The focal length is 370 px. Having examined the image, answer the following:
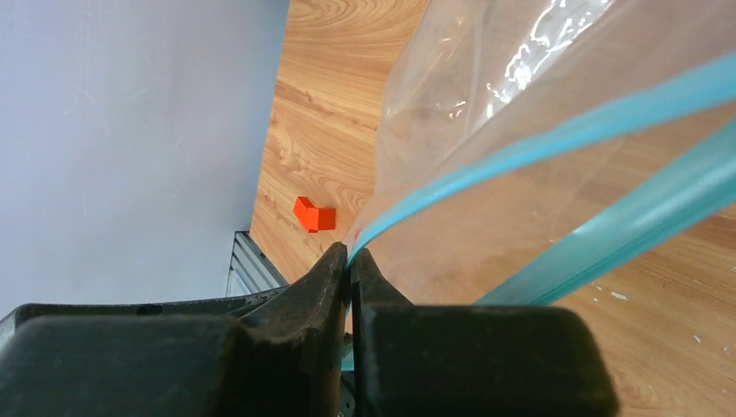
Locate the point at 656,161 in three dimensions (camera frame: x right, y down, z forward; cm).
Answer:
(16.0, -2.5, 20.1)

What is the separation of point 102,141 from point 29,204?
12.4 centimetres

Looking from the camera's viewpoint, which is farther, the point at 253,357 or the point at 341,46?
the point at 341,46

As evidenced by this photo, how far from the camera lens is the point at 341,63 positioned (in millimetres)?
442

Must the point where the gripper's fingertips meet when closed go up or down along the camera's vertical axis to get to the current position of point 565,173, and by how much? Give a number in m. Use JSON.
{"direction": "up", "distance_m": 0.039}

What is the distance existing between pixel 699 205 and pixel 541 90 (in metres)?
0.112

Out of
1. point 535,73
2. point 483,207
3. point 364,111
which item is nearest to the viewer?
point 535,73

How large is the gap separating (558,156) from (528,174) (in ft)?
0.077

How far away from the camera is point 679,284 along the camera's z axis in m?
0.198

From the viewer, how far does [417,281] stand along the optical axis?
343 millimetres

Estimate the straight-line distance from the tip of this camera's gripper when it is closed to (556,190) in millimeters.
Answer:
166

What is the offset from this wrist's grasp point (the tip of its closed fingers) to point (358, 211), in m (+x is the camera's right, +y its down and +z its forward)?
(-0.001, -0.012, 0.265)

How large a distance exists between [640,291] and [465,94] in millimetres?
182

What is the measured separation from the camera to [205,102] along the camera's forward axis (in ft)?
1.891

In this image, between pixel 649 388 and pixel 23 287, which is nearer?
pixel 649 388

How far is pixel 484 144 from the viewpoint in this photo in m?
0.282

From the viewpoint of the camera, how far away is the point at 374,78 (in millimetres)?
395

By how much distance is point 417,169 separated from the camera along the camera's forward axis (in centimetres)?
34.1

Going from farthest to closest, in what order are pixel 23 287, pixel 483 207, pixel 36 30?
pixel 23 287, pixel 36 30, pixel 483 207

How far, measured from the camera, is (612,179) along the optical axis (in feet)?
0.719

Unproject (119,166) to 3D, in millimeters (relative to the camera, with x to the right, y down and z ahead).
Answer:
(-359, -59, 541)

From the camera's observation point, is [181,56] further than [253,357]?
Yes

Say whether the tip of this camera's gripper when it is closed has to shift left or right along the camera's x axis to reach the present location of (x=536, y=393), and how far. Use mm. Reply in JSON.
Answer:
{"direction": "right", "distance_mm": 20}

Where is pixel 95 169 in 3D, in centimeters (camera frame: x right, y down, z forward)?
(-38.2, -5.2, 52.5)

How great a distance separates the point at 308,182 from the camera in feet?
1.632

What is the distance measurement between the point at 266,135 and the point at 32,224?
35.2cm

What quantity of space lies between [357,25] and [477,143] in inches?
8.84
